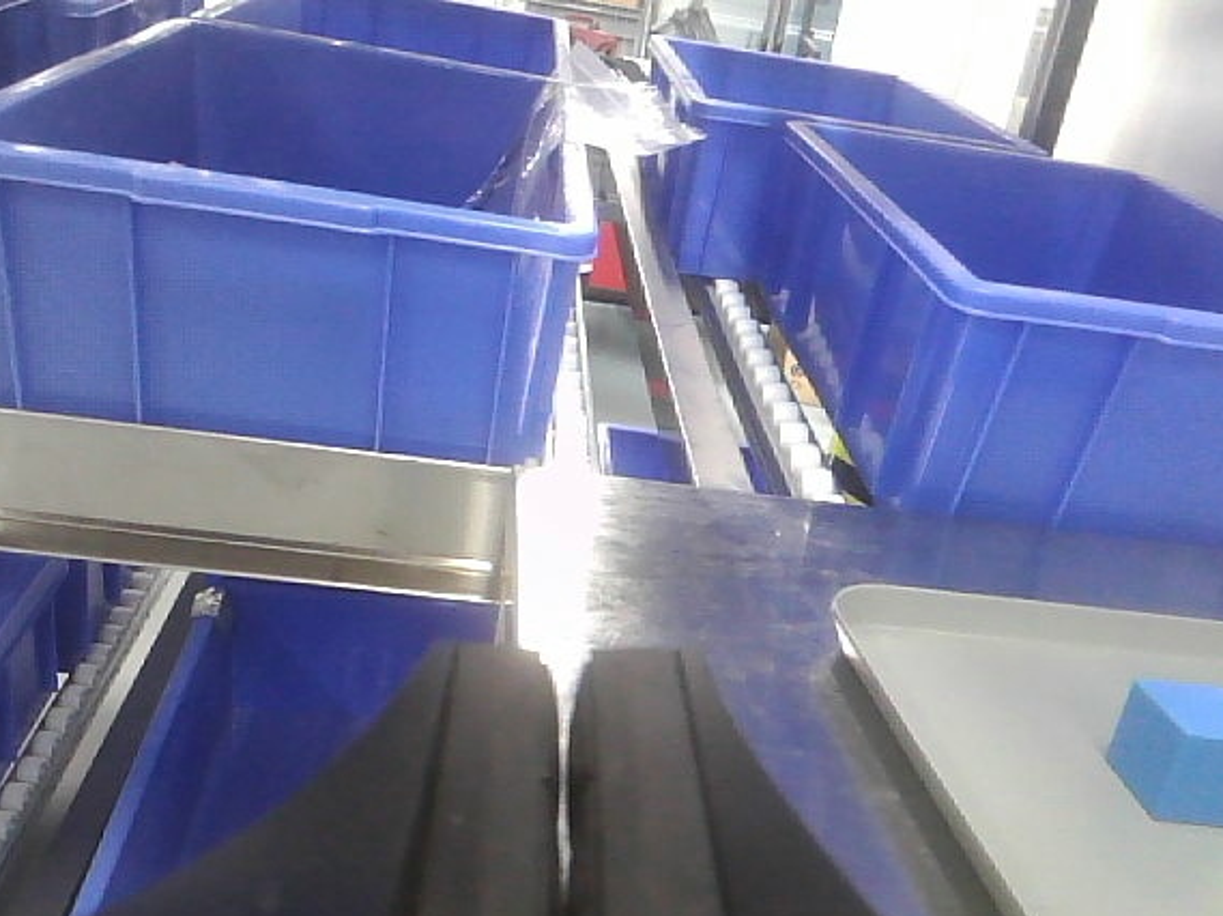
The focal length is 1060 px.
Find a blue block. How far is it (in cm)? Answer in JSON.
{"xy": [1178, 753], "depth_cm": 35.2}
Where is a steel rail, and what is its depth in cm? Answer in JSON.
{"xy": [196, 497], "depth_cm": 62.6}
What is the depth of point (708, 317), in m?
1.016
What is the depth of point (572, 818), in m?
0.089
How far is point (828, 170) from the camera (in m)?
0.816
